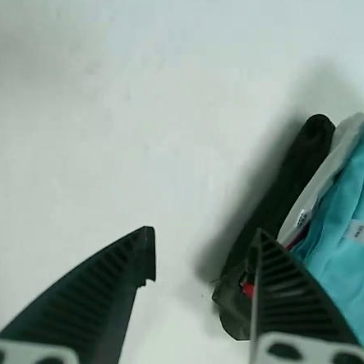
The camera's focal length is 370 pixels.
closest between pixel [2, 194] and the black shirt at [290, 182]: pixel [2, 194]
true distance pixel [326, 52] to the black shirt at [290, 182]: 119 mm
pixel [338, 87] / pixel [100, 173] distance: 211 mm
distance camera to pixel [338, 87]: 317 mm
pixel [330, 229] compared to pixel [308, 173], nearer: pixel [330, 229]
